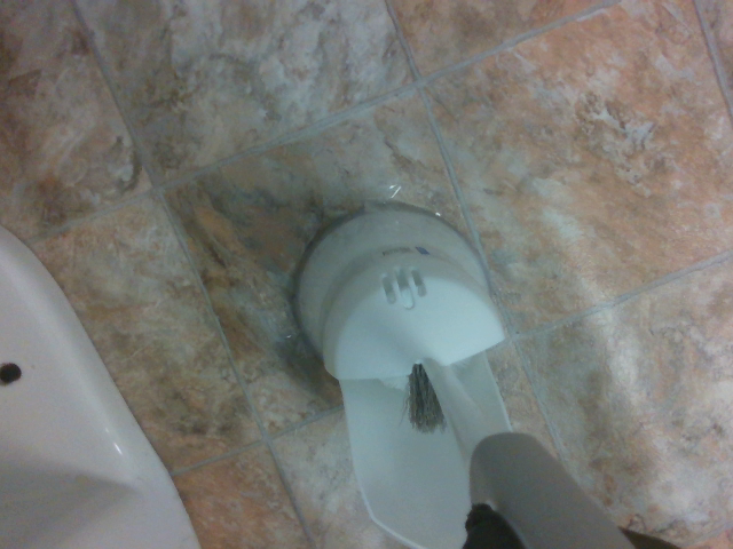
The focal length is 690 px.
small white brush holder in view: Yes.
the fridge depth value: Not found.
